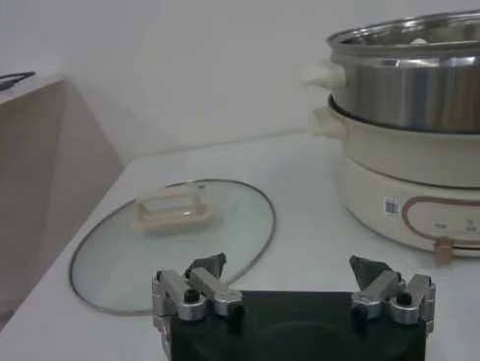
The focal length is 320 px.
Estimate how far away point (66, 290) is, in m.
0.390
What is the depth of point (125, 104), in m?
0.690
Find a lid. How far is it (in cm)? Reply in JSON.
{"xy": [195, 220], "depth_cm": 43.3}
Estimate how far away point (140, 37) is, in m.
0.628
